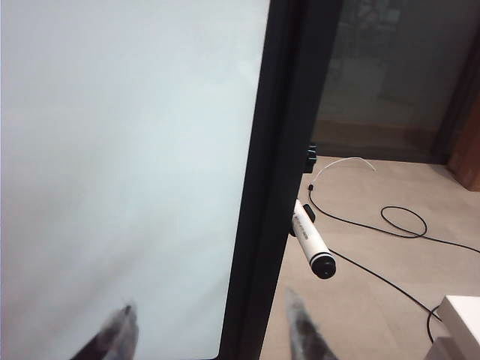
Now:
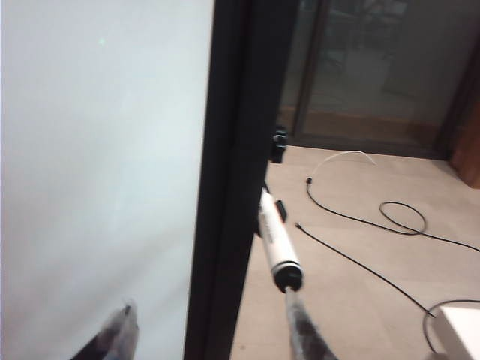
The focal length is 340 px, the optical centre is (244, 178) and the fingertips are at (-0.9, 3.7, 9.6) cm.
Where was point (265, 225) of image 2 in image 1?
[299, 225]
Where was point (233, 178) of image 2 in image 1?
[274, 186]
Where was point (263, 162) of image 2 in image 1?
[299, 172]
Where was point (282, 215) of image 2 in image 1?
[310, 216]
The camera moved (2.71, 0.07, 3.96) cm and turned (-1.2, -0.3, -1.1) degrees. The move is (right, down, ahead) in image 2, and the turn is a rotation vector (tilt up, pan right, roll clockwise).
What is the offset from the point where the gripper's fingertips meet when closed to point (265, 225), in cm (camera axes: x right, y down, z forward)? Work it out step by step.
Same point in image 1: (299, 225)
Lens distortion: small
Corrected for the turn = (299, 225) rotated by (1.2, 0.3, 1.1) degrees = (300, 219)
Parallax in x = 300 - 265 = 35 px
Pixels from centre = 300 - 244 = 56 px
Depth = (focal length × move right - pixels from centre × move ahead) / parallax = (340 × 2.71 - 56 × 3.96) / 35 = (921.4 - 221.76) / 35 = 699.64 / 35 = 20.0 cm
Right of the camera = (x - centre x) × depth / focal length = (265 - 244) × 20.0 / 340 = 1.2 cm
Down from the camera = (y - centre y) × depth / focal length = (225 - 178) × 20.0 / 340 = 2.8 cm
From the fingertips = (right, down, depth) - fingertips = (1.2, 2.8, 20.0) - (-0.9, 3.7, 9.6) = (2.1, -0.9, 10.4) cm
Would closing now pinch that exact spot? no
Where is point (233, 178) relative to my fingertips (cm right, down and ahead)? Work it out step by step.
Same point in image 1: (274, 186)
Lens distortion: small
Corrected for the turn = (274, 186) rotated by (1.2, 0.3, 1.1) degrees = (276, 179)
Parallax in x = 276 - 233 = 43 px
Pixels from centre = 276 - 244 = 32 px
Depth = (focal length × move right - pixels from centre × move ahead) / parallax = (340 × 2.71 - 32 × 3.96) / 43 = (921.4 - 126.72) / 43 = 794.68 / 43 = 18.5 cm
Right of the camera = (x - centre x) × depth / focal length = (233 - 244) × 18.5 / 340 = -0.6 cm
Down from the camera = (y - centre y) × depth / focal length = (178 - 178) × 18.5 / 340 = 0.0 cm
From the fingertips = (right, down, depth) - fingertips = (-0.6, 0.0, 18.5) - (-0.9, 3.7, 9.6) = (0.3, -3.7, 8.9) cm
Would closing now pinch that exact spot? no
